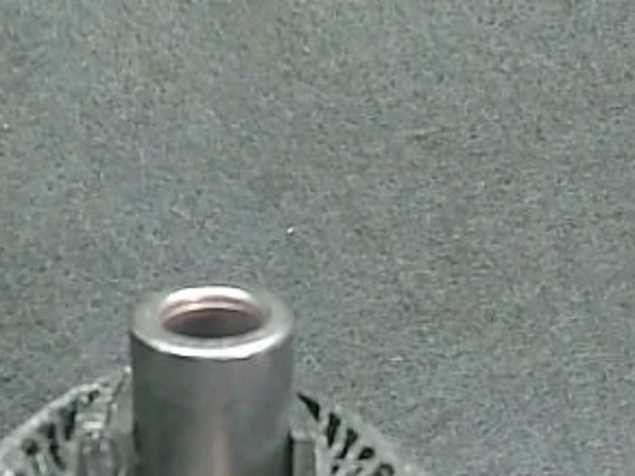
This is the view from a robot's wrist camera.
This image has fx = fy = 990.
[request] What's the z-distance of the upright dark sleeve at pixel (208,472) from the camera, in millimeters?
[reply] Roughly 116 mm
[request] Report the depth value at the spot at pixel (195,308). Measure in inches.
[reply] Roughly 4.8 in
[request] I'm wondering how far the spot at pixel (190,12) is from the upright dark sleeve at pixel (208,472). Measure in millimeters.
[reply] Roughly 121 mm
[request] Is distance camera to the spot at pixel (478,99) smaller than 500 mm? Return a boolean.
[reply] True
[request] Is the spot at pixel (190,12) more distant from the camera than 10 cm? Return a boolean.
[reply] True
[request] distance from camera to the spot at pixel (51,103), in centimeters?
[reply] Roughly 19.5 cm
